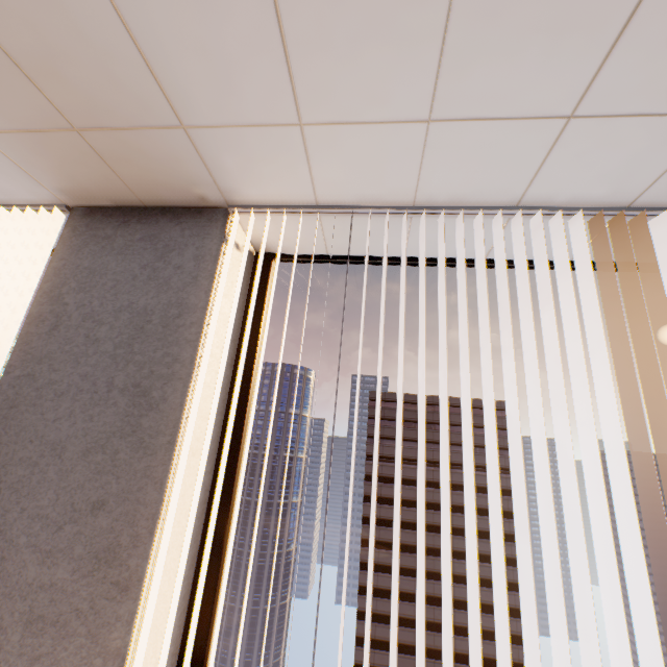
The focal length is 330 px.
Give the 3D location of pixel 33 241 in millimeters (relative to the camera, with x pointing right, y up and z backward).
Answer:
(-2160, 665, -2404)

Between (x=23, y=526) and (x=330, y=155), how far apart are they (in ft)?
6.75

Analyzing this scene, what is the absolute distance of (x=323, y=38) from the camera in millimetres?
1046

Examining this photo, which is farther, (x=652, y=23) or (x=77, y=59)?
(x=77, y=59)

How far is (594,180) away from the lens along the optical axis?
57.7 inches

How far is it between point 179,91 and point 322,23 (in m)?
0.59

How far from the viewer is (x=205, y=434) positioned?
172cm

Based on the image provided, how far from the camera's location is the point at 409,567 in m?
48.9

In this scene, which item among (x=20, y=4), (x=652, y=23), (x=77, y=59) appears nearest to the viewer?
(x=652, y=23)

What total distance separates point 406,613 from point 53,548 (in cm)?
6096

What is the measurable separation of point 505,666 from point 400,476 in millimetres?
26107

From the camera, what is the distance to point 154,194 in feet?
5.94

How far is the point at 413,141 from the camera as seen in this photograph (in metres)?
1.36

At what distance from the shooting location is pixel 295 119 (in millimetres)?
1316

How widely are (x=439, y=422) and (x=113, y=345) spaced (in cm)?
5841

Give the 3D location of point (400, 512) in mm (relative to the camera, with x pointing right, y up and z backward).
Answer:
(10343, -27500, -51312)

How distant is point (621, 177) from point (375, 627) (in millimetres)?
62131

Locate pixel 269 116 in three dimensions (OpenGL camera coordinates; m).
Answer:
(-0.25, 0.86, -1.31)

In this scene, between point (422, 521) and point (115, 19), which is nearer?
point (115, 19)

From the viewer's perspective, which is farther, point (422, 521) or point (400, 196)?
point (422, 521)

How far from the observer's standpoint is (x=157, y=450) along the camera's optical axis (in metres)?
1.46

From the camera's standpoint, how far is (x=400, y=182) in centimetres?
158

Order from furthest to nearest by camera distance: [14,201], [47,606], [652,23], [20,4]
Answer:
[14,201] → [47,606] → [20,4] → [652,23]
